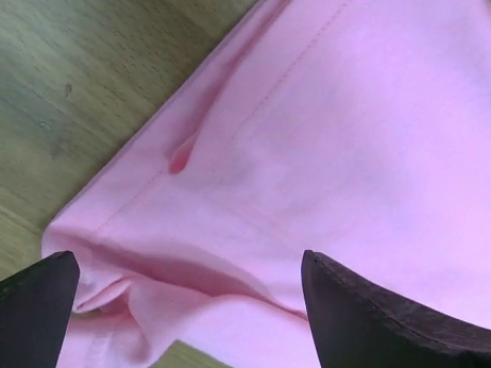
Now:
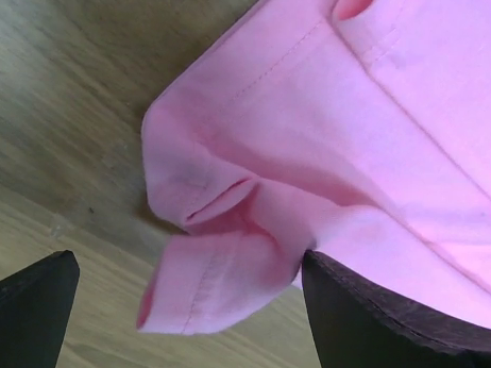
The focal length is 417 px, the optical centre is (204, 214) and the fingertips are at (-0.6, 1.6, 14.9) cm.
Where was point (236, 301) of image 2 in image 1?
out of view
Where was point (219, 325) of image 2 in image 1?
out of view
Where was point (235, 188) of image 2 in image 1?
[114, 286]
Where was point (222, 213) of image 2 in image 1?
[104, 304]
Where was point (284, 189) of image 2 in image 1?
[156, 286]
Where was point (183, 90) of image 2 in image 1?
[72, 213]
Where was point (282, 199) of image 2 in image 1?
[153, 294]
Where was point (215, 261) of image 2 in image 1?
[96, 341]
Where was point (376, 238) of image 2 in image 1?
[240, 321]
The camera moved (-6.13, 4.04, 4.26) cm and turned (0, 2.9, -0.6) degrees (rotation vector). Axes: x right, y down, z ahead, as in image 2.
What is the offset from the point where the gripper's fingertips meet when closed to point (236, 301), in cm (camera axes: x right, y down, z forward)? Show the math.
Same point in image 1: out of view, so can't triangulate
Estimated depth ≈ 15.0 cm
Right of the camera = (x - centre x) × depth / focal length = (236 - 204) × 15.0 / 417 = 1.2 cm
Down from the camera = (y - centre y) × depth / focal length = (301 - 214) × 15.0 / 417 = 3.1 cm
From the fingertips = (right, down, depth) - fingertips = (1.2, 3.1, 15.0) - (-0.6, 1.6, 14.9) = (1.8, 1.5, 0.1) cm
Would the fingertips close on that exact spot? maybe
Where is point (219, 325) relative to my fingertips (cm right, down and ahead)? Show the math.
Same point in image 1: out of view, so can't triangulate
Estimated depth ≈ 15.3 cm
Right of the camera = (x - centre x) × depth / focal length = (219 - 204) × 15.3 / 417 = 0.6 cm
Down from the camera = (y - centre y) × depth / focal length = (325 - 214) × 15.3 / 417 = 4.1 cm
From the fingertips = (right, down, depth) - fingertips = (0.6, 4.1, 15.3) - (-0.6, 1.6, 14.9) = (1.2, 2.5, 0.4) cm
Would the fingertips close on that exact spot? no
